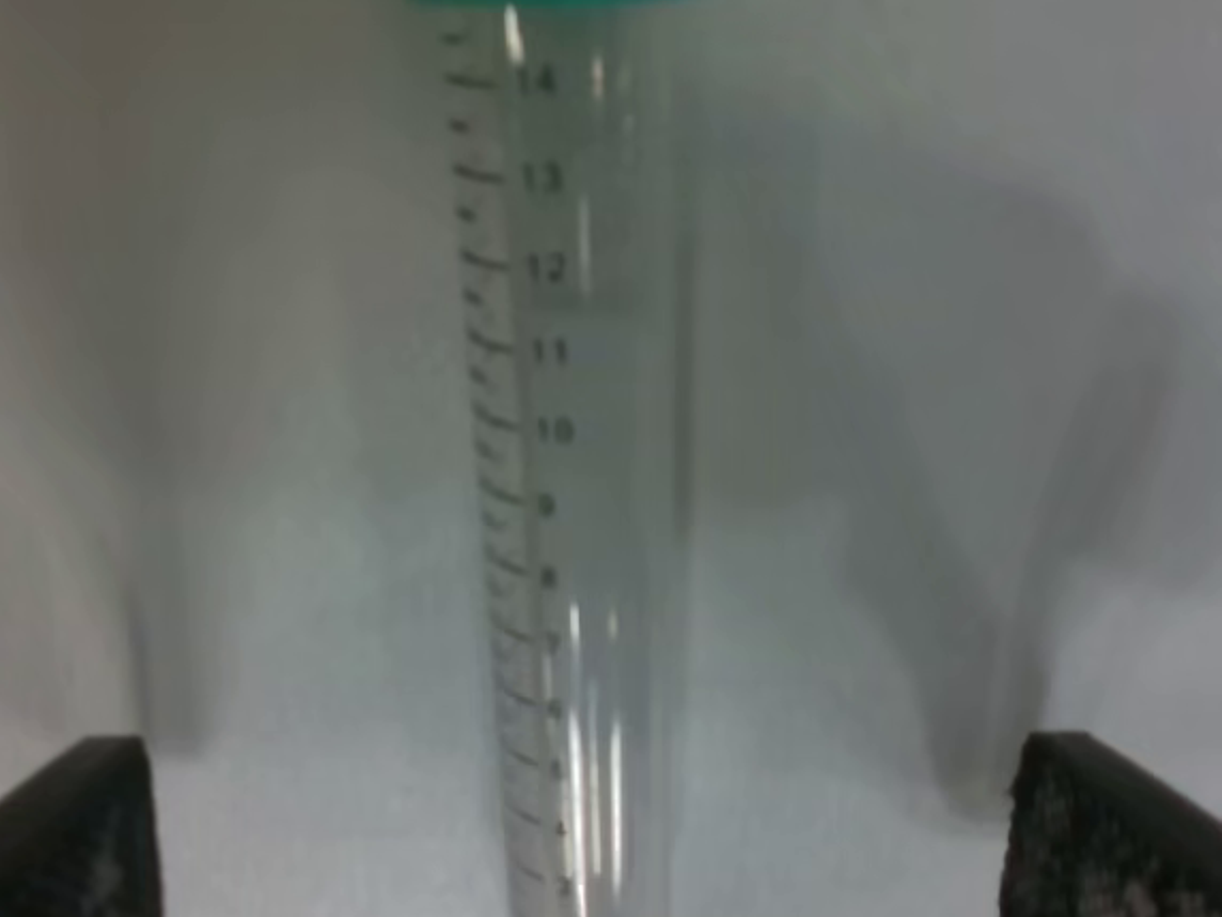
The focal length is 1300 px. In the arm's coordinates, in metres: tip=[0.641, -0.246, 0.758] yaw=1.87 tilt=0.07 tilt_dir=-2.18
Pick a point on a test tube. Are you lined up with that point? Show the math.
Test tube: at (571, 514)
Going straight down, the gripper lands at: (569, 770)
Offset right in the picture ≈ -0.001 m
Offset up in the picture ≈ 0.027 m
Picture right, in the arm's axes = (cos(yaw), sin(yaw)) = (cos(1.87), sin(1.87)) = (-0.295, 0.956)
Picture up, in the arm's axes = (-sin(yaw), cos(yaw)) = (-0.956, -0.295)
Move = offset right · picture right + offset up · picture up = -0.001 · (-0.295, 0.956) + 0.027 · (-0.956, -0.295) = (-0.026, -0.009) m
New position = tip + move = (0.641, -0.246) + (-0.026, -0.009) = (0.615, -0.255) m
Distance to move = √((-0.026)² + (-0.009)²) = 0.028 m
Lined up (within 0.02 m)? 0.028 ≥ 0.02, so no
